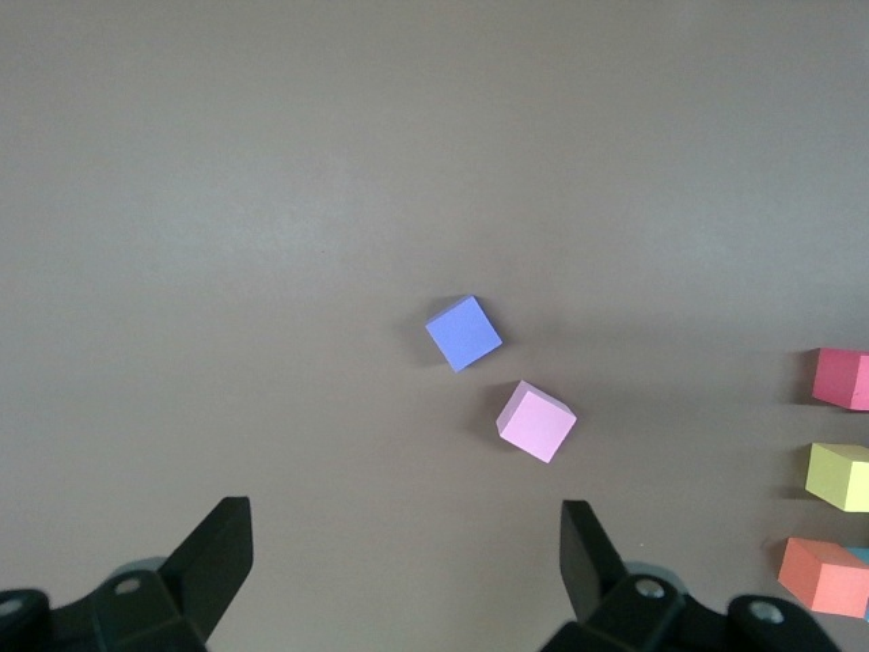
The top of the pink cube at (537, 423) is 2.4 inches above the table.
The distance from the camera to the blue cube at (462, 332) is 22.1 inches.
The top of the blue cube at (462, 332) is 2.5 inches above the table.
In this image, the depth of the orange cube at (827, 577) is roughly 23.8 inches.
